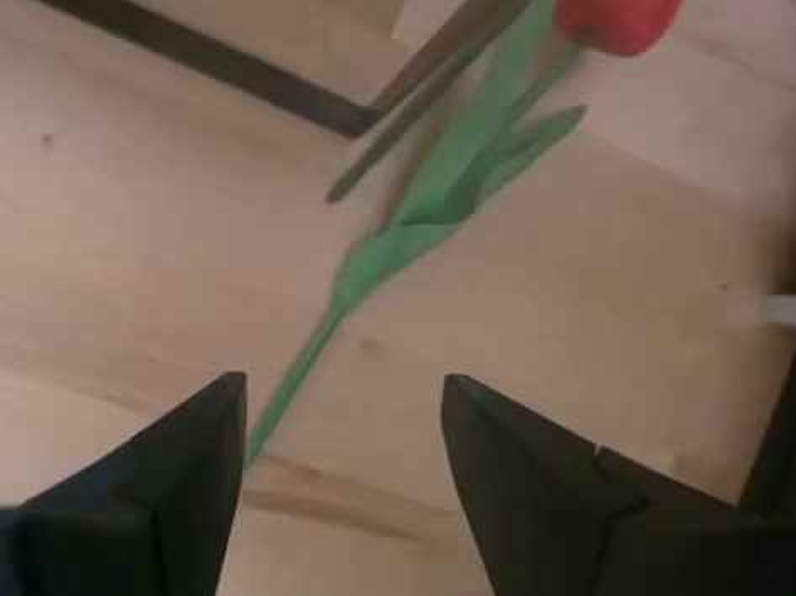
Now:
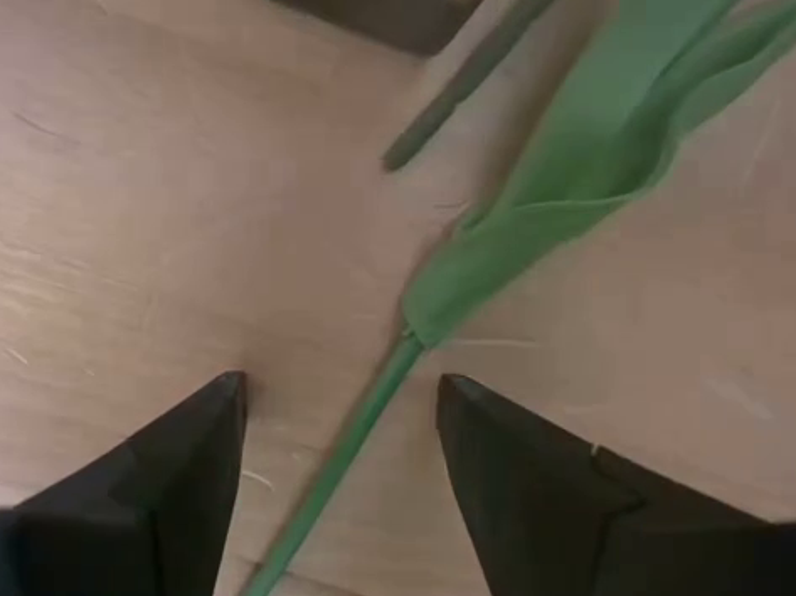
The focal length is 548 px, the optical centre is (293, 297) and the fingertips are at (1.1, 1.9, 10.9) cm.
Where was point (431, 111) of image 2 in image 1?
[355, 170]
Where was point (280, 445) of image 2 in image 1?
[257, 365]
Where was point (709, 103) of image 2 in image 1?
[502, 177]
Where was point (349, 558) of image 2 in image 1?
[301, 442]
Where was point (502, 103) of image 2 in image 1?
[396, 167]
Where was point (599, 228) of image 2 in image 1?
[450, 241]
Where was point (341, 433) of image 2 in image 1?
[297, 361]
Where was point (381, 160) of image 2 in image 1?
[324, 197]
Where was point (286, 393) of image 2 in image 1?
[263, 333]
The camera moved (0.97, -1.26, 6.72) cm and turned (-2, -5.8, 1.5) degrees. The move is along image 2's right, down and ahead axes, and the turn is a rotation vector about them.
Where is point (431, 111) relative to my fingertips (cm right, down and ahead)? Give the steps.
In image 1: (355, 170)
Lens distortion: small
With the camera's turn undone = (355, 170) rotated by (2, 5.8, -1.5) degrees = (409, 145)
Parallax in y = 145 − 111 = 34 px
Pixels from centre = 145 − 297 = -152 px
Depth = (focal length × move down − pixels from centre × move ahead) / parallax = (548 × (-1.26) − (-152) × 6.72) / 34 = (-690.48 − (-1021.44)) / 34 = 330.96 / 34 = 9.7 cm
Right of the camera = (x − centre x) × depth / focal length = (431 − 293) × 9.7 / 548 = 2.4 cm
Down from the camera = (y − centre y) × depth / focal length = (111 − 297) × 9.7 / 548 = -3.3 cm
Offset = (right, down, depth) − fingertips = (2.4, -3.3, 9.7) − (1.1, 1.9, 10.9) = (1.3, -5.2, -1.2) cm
Between the fingers? no
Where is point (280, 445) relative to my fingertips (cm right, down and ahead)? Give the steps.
In image 1: (257, 365)
Lens distortion: small
With the camera's turn undone = (257, 365) rotated by (2, 5.8, -1.5) degrees = (314, 346)
Parallax in y = 346 − 445 = -99 px
Pixels from centre = 346 − 297 = 49 px
Depth = (focal length × move down − pixels from centre × move ahead) / parallax = (548 × (-1.26) − 49 × 6.72) / (-99) = (-690.48 − 329.28) / (-99) = -1019.76 / (-99) = 10.3 cm
Right of the camera = (x − centre x) × depth / focal length = (280 − 293) × 10.3 / 548 = -0.2 cm
Down from the camera = (y − centre y) × depth / focal length = (445 − 297) × 10.3 / 548 = 2.8 cm
Offset = (right, down, depth) − fingertips = (-0.2, 2.8, 10.3) − (1.1, 1.9, 10.9) = (-1.3, 0.9, -0.6) cm
Between the fingers? yes
